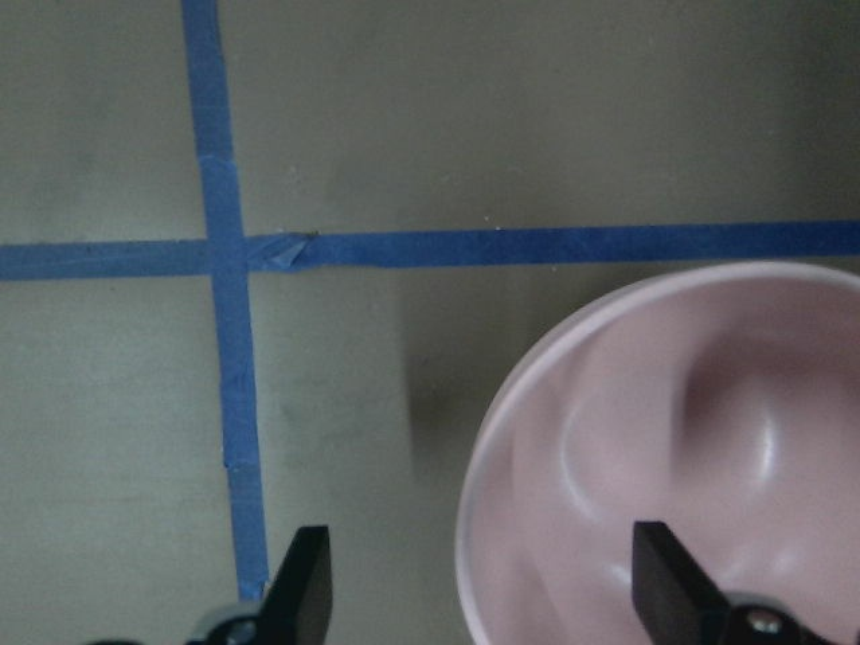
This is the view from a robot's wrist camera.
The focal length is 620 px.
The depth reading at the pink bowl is 18.4cm.
